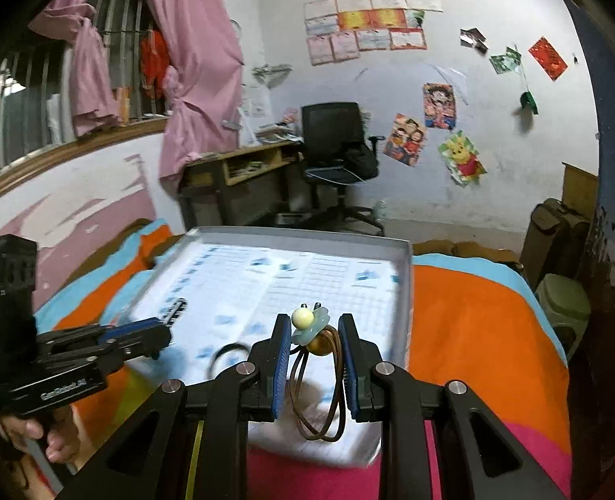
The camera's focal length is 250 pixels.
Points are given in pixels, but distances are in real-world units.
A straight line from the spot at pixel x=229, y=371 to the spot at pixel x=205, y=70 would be 66.0 in long.
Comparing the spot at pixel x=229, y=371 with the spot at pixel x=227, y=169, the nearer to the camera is the spot at pixel x=229, y=371.
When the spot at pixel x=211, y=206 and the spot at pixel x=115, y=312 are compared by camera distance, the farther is the spot at pixel x=211, y=206.
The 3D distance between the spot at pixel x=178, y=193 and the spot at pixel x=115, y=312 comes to 37.3 in.
